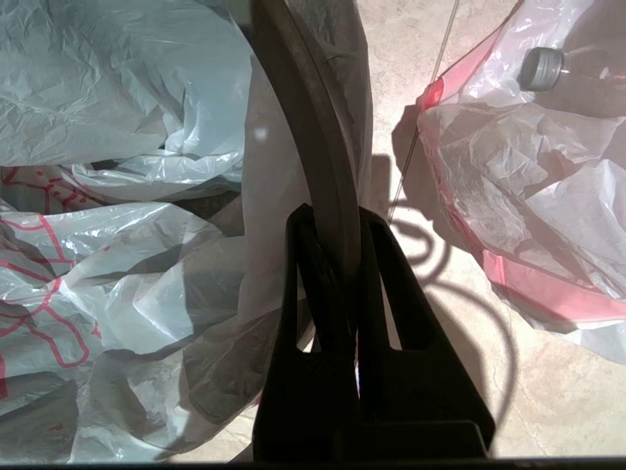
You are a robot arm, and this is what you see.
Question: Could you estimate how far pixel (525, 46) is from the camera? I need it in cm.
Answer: 29.5 cm

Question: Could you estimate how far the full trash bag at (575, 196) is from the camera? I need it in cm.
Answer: 14.0 cm

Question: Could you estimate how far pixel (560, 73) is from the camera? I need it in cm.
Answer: 28.4 cm

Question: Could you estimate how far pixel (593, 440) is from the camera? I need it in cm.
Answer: 41.5 cm

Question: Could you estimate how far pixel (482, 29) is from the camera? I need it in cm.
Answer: 31.6 cm

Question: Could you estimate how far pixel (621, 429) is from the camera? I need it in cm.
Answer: 41.1 cm

